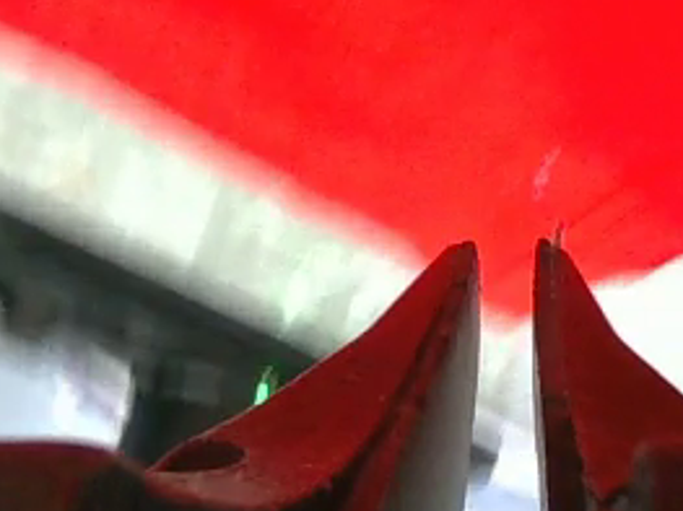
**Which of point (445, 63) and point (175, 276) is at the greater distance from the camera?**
Point (175, 276)

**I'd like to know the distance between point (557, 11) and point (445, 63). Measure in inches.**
Around 1.1 inches

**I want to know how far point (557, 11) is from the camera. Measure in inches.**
Around 6.9 inches

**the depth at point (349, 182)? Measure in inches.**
Around 9.9 inches

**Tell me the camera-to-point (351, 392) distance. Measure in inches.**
Around 3.7 inches

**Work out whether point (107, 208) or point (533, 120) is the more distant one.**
Point (107, 208)

